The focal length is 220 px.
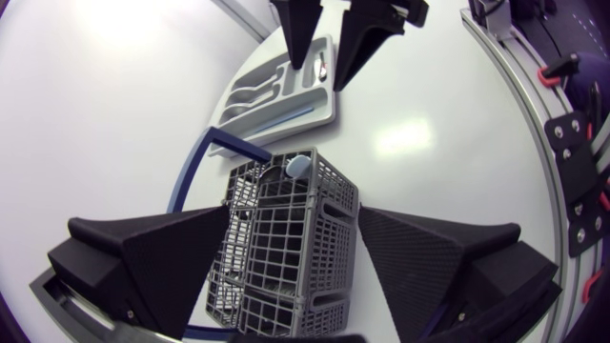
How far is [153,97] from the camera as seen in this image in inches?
25.33

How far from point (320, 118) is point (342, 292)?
0.27m

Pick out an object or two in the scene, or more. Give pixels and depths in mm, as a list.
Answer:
- cutlery basket [285,272]: 181 mm

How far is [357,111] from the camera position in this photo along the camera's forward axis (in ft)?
1.20

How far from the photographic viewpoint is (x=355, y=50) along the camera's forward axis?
14.4 cm

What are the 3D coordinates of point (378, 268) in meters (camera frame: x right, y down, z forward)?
(0.036, 0.049, 0.080)

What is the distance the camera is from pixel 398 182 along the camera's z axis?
0.27 m

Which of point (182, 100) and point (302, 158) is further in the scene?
point (182, 100)

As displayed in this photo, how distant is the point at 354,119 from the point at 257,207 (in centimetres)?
22.7

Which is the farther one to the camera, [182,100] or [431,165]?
[182,100]

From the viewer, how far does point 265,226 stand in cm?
21.8

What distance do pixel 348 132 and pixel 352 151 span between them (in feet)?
0.13

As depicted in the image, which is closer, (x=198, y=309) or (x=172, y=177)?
(x=198, y=309)

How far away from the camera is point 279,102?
456 millimetres

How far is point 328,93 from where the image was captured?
0.38 metres

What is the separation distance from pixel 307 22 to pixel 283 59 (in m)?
0.40

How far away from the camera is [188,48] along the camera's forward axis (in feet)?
2.62

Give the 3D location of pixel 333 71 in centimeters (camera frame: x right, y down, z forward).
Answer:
(7.6, -17.1, 41.5)
